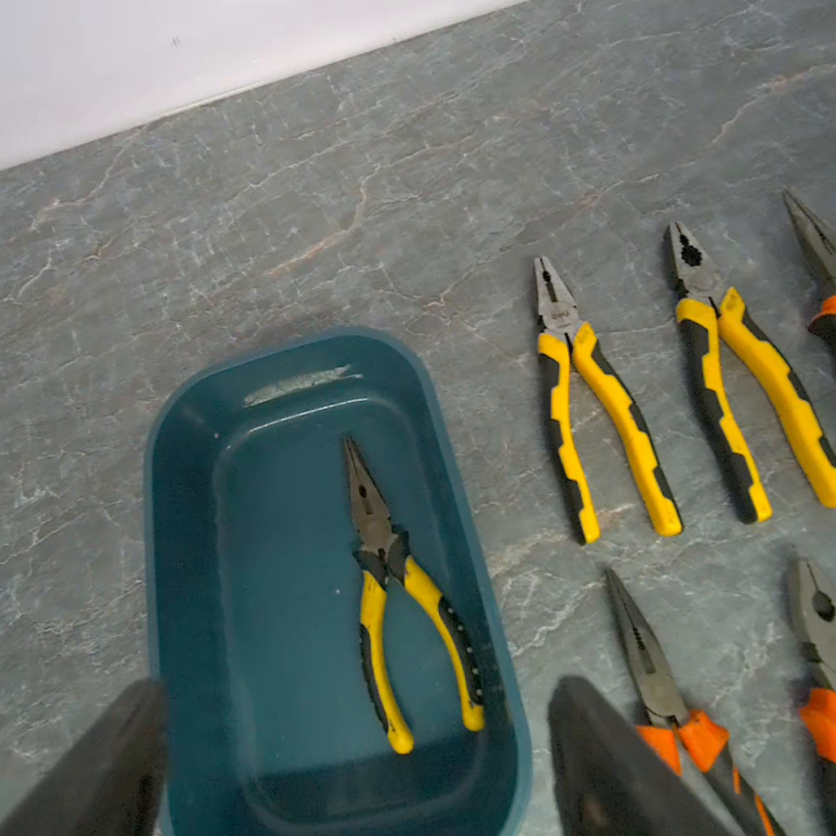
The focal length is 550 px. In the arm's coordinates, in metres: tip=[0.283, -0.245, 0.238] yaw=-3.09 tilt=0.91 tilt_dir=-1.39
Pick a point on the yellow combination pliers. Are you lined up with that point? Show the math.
Yellow combination pliers: pixel (567, 341)
Going straight down, the gripper lands at: (414, 679)
Gap right in the picture: about 0.104 m
Gap up in the picture: about 0.177 m
Picture right, in the arm's axes = (cos(yaw), sin(yaw)) = (cos(-3.09), sin(-3.09)) = (-0.999, -0.052)
Picture up, in the arm's axes = (-sin(yaw), cos(yaw)) = (0.052, -0.999)
Move = gap right * picture right + gap up * picture up = 0.104 * (-0.999, -0.052) + 0.177 * (0.052, -0.999) = (-0.095, -0.182) m
New position = tip + move = (0.283, -0.245) + (-0.095, -0.182) = (0.188, -0.427) m
Distance to move = sqrt((-0.095)^2 + (-0.182)^2) = 0.205 m
Lined up (within 0.02 m)? 0.205 >= 0.02, so no
